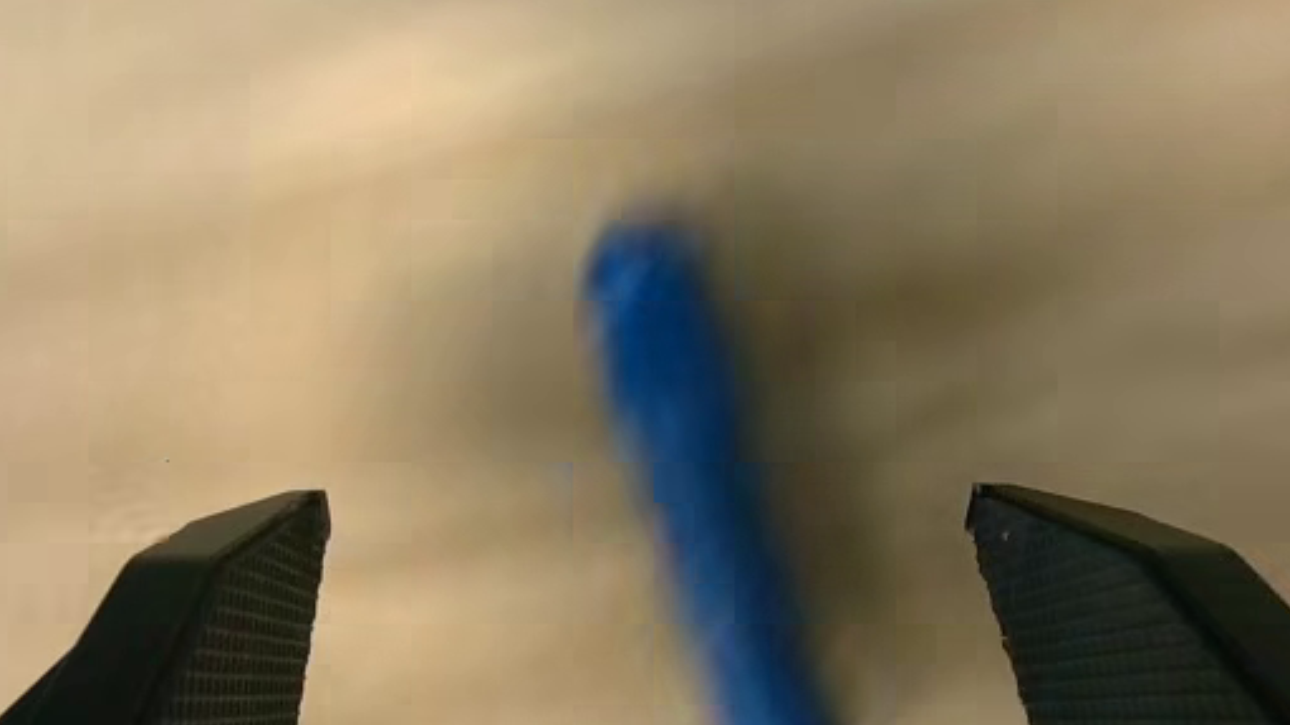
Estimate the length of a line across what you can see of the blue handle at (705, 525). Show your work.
Real size ≈ 1.7 cm
Edges: (658, 539), (768, 509)
Size in pixels = √((768 - 658)² + (539 - 509)²) = 114 px
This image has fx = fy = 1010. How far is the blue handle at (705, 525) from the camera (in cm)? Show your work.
Distance = focal length × real size / size in pixels = 1010 × 1.7 / 114 = 15.1 cm
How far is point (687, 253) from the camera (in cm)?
16.4
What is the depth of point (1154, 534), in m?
0.080
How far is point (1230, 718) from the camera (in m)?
0.065
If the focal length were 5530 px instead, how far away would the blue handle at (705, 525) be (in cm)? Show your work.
Distance = focal length × real size / size in pixels = 5530 × 1.7 / 114 = 82.5 cm
